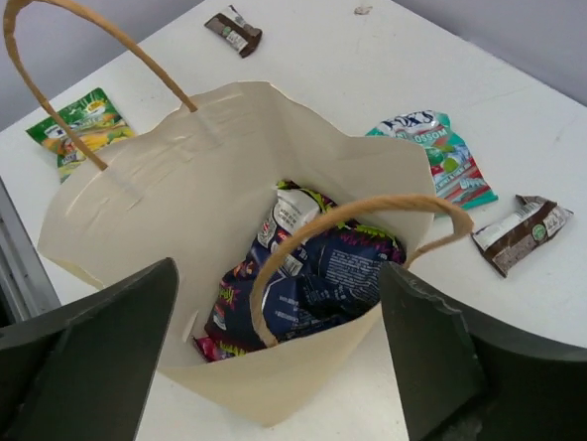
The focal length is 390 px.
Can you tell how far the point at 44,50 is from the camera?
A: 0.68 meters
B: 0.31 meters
A

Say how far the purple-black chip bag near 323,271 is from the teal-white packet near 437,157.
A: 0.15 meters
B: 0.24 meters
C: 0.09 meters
B

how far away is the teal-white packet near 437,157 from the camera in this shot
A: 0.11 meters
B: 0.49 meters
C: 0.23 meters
B

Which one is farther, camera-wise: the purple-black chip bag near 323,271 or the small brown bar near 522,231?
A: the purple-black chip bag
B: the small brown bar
B

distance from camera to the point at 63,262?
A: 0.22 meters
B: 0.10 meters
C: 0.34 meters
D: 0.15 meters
A

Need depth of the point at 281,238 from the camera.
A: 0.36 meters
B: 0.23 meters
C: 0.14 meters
A

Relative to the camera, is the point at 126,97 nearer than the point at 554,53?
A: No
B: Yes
A

